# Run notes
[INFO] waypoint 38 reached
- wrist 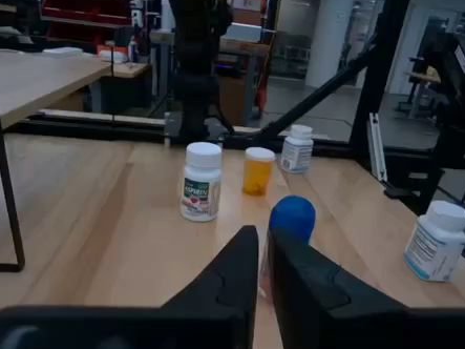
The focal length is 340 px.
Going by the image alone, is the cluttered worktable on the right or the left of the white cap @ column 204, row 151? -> left
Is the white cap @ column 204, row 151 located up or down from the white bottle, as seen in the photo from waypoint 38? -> up
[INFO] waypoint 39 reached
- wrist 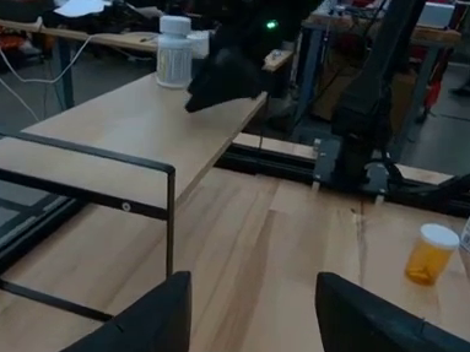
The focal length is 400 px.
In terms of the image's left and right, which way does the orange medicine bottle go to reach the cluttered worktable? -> left
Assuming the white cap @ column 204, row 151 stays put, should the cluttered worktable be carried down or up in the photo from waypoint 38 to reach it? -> up
